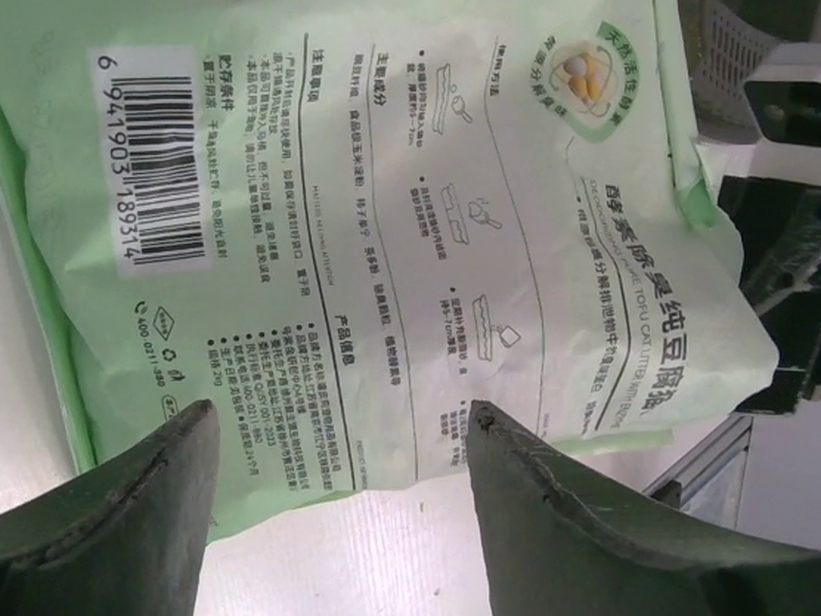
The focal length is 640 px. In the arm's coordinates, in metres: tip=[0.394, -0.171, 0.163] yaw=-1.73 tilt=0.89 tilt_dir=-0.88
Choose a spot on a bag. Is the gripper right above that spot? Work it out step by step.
Bag: at (355, 229)
Going straight down, the gripper lands at: (170, 333)
Offset right in the picture ~ 0.065 m
Offset up in the picture ~ 0.034 m
Picture right, in the arm's axes = (cos(yaw), sin(yaw)) = (cos(-1.73), sin(-1.73)) = (-0.159, -0.987)
Picture up, in the arm's axes = (-sin(yaw), cos(yaw)) = (0.987, -0.159)
Move = offset right * picture right + offset up * picture up = 0.065 * (-0.159, -0.987) + 0.034 * (0.987, -0.159) = (0.023, -0.070) m
New position = tip + move = (0.394, -0.171) + (0.023, -0.070) = (0.417, -0.241) m
Length of the move = sqrt(0.023**2 + (-0.070)**2) = 0.074 m
Lined up (within 0.02 m)? 0.074 >= 0.02, so no
